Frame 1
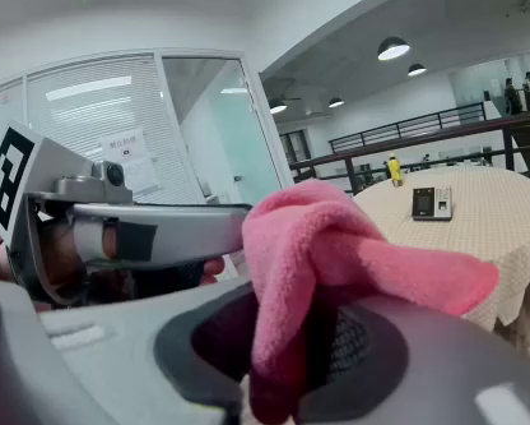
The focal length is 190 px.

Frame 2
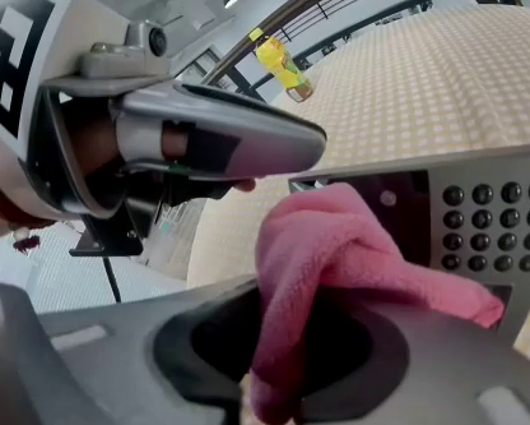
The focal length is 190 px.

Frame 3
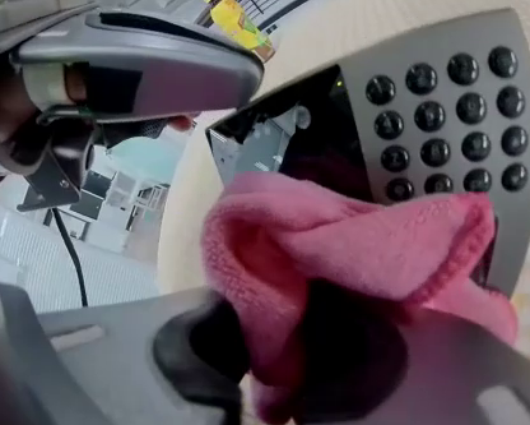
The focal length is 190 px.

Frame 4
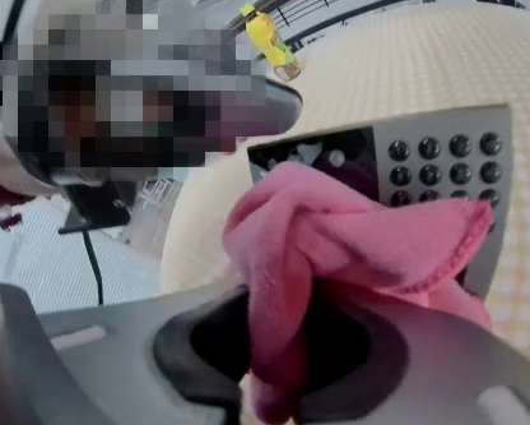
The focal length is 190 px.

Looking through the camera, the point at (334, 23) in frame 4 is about 23 inches away.
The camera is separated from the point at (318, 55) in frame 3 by 11 inches.
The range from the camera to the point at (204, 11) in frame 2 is 105 inches.
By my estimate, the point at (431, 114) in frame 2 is 7 inches from the camera.
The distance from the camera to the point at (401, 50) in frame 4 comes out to 9 inches.
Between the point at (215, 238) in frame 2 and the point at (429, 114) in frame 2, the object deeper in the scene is the point at (215, 238) in frame 2.
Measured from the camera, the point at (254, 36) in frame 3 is 15 inches away.
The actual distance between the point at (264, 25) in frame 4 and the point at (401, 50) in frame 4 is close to 13 inches.
